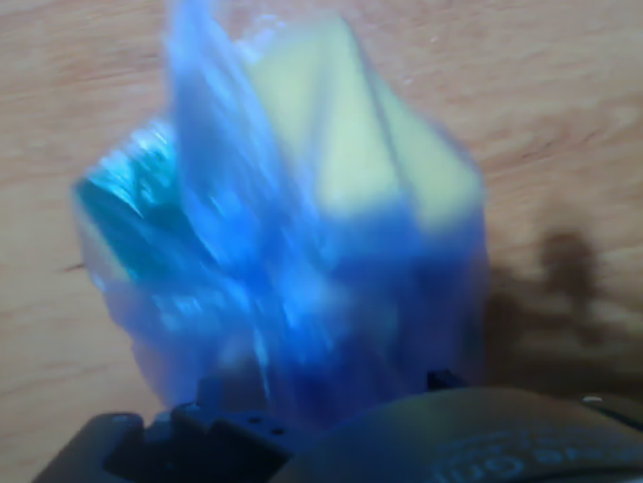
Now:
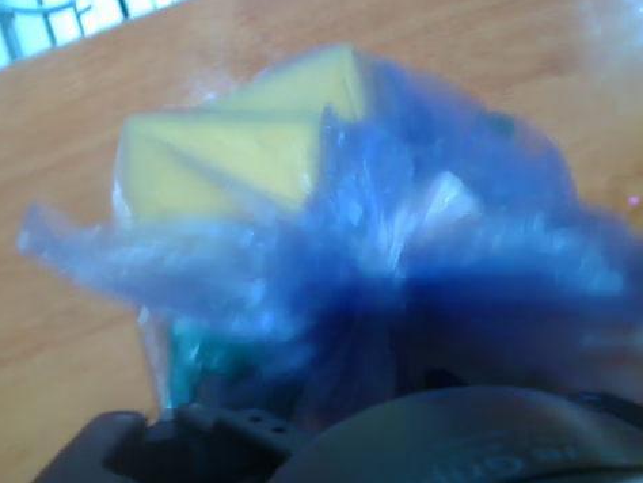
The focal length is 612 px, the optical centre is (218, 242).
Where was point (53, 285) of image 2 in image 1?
[35, 122]
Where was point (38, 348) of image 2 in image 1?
[14, 179]
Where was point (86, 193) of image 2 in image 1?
[77, 37]
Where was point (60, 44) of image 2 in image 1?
out of view
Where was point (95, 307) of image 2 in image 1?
[72, 149]
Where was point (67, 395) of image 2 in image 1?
[35, 228]
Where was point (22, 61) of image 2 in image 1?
out of view
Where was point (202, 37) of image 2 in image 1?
out of view
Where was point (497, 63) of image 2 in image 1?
out of view
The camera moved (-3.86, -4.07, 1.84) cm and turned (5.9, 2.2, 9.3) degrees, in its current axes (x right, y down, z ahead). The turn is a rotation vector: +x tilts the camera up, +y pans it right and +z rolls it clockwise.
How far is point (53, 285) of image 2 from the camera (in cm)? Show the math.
Same point in image 1: (35, 122)
Lens distortion: small
With the camera's turn undone = (35, 122) rotated by (-5.9, -2.2, -9.3) degrees = (0, 218)
Shift in y = 218 - 285 = -67 px
Pixels from centre = 218 - 242 = -24 px
Depth = (focal length · move down - pixels from centre · move ahead) / shift = (612 · (-4.07) - (-24) · 1.84) / (-67) = (-2490.84 - (-44.16)) / (-67) = -2446.68 / (-67) = 36.5 cm
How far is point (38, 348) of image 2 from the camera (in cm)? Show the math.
Same point in image 1: (14, 179)
Lens distortion: small
With the camera's turn undone = (14, 179) rotated by (-5.9, -2.2, -9.3) degrees = (-14, 278)
Shift in y = 278 - 348 = -70 px
Pixels from centre = 278 - 242 = 36 px
Depth = (focal length · move down - pixels from centre · move ahead) / shift = (612 · (-4.07) - 36 · 1.84) / (-70) = (-2490.84 - 66.24) / (-70) = -2557.08 / (-70) = 36.5 cm
